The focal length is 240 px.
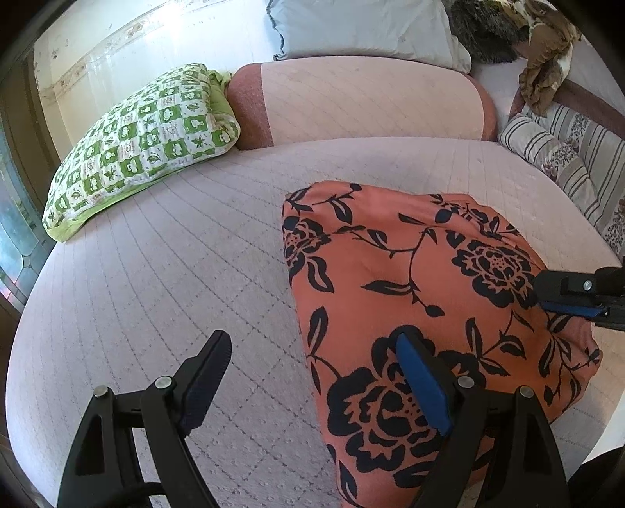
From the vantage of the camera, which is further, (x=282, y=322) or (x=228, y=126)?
(x=228, y=126)

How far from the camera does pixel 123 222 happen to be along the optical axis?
34.2cm

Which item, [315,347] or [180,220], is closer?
[315,347]

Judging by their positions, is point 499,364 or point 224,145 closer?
point 499,364

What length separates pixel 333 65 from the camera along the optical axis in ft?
1.432

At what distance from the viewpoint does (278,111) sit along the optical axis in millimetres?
470

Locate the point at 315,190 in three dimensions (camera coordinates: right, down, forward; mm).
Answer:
(4, -75, 225)

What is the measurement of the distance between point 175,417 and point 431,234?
0.193 metres

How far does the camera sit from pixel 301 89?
45.0 cm

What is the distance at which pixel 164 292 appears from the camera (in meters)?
0.224

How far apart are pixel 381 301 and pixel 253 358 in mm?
107

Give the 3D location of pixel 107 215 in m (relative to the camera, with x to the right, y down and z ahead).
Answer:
(-0.447, -0.114, 0.379)

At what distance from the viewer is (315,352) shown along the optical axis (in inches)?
5.37

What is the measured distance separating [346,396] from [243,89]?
2.074ft

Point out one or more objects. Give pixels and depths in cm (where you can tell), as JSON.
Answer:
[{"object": "orange cloth", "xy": [410, 281], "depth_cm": 14.6}, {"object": "striped cushion", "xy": [562, 156]}, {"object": "pink bolster", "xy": [371, 101], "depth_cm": 47.1}, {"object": "pale quilted bed", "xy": [164, 281], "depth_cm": 23.4}, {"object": "green-and-white checked pillow", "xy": [144, 140], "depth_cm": 33.1}]

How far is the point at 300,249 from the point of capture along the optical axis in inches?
7.46

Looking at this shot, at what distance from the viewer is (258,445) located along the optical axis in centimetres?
12.8

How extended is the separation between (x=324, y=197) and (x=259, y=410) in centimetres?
19.1
